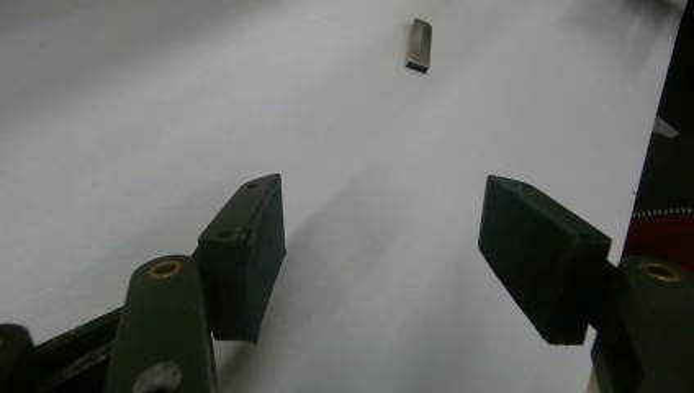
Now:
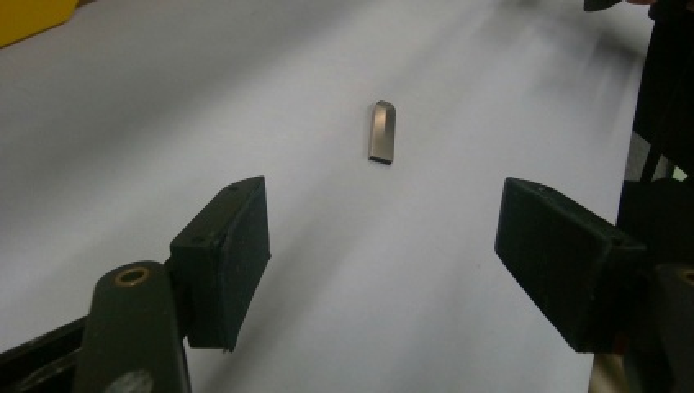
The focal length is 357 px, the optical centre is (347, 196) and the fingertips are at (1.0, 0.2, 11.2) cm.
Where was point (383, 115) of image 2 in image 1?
[420, 30]
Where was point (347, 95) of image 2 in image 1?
[387, 13]
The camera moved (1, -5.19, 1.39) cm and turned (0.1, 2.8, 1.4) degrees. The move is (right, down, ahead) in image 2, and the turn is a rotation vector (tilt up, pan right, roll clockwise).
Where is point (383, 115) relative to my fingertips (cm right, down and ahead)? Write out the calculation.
In image 1: (420, 30)
Lens distortion: small
Without the rotation = (420, 30) rotated by (-0.1, -2.8, -1.4) degrees = (398, 31)
Shift in y = 31 - 115 = -84 px
Pixels from centre = 31 - 196 = -165 px
Depth = (focal length * move down - pixels from centre * move ahead) / shift = (357 * (-5.19) - (-165) * 1.39) / (-84) = (-1852.83 - (-229.35)) / (-84) = -1623.48 / (-84) = 19.3 cm
Right of the camera = (x - centre x) * depth / focal length = (383 - 347) * 19.3 / 357 = 1.9 cm
Down from the camera = (y - centre y) * depth / focal length = (115 - 196) * 19.3 / 357 = -4.4 cm
Offset = (right, down, depth) - fingertips = (1.9, -4.4, 19.3) - (1.0, 0.2, 11.2) = (0.9, -4.6, 8.1) cm
Is that point where the fingertips would close? no
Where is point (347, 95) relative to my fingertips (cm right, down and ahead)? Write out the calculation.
In image 1: (387, 13)
Lens distortion: small
Without the rotation = (387, 13) rotated by (-0.1, -2.8, -1.4) degrees = (365, 14)
Shift in y = 14 - 95 = -81 px
Pixels from centre = 14 - 196 = -182 px
Depth = (focal length * move down - pixels from centre * move ahead) / shift = (357 * (-5.19) - (-182) * 1.39) / (-81) = (-1852.83 - (-252.98)) / (-81) = -1599.85 / (-81) = 19.8 cm
Right of the camera = (x - centre x) * depth / focal length = (347 - 347) * 19.8 / 357 = 0.0 cm
Down from the camera = (y - centre y) * depth / focal length = (95 - 196) * 19.8 / 357 = -5.6 cm
Offset = (right, down, depth) - fingertips = (0.0, -5.6, 19.8) - (1.0, 0.2, 11.2) = (-1.0, -5.8, 8.6) cm
Is that point where the fingertips would close? no
